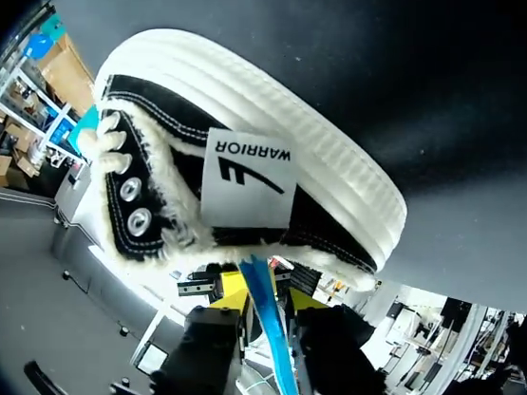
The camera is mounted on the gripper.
From the camera's view, relative to the shoe, the square white tag is on the right.
Considering only the image's vertical axis, the way the shoe lies from the square white tag is up.
